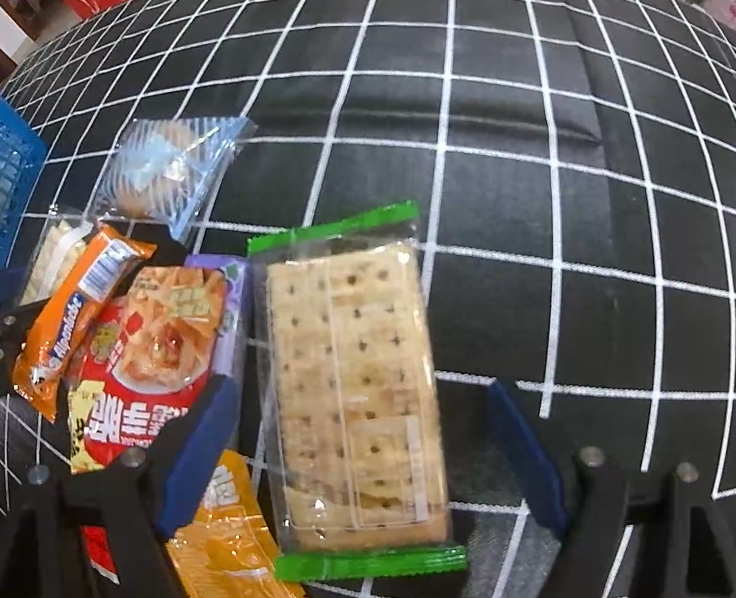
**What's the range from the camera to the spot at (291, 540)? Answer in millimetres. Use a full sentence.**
The estimated depth of the spot at (291, 540) from the camera is 114mm.

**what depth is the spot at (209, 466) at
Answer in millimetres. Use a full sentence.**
The spot at (209, 466) lies at roughly 86mm from the camera.

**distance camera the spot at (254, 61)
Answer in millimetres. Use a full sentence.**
The spot at (254, 61) appears at a camera distance of 184mm.

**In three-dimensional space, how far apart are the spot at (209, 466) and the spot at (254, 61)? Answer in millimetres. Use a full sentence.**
A string stretched from the spot at (209, 466) to the spot at (254, 61) would measure 215mm.

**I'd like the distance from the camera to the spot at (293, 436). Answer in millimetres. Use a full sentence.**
Relative to the camera, the spot at (293, 436) sits at a depth of 121mm.

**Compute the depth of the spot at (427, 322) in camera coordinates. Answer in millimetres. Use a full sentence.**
The spot at (427, 322) sits 137mm from the camera.

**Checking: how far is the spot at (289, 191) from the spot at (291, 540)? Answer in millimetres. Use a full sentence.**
Measured in 3D, the distance from the spot at (289, 191) to the spot at (291, 540) is 144mm.

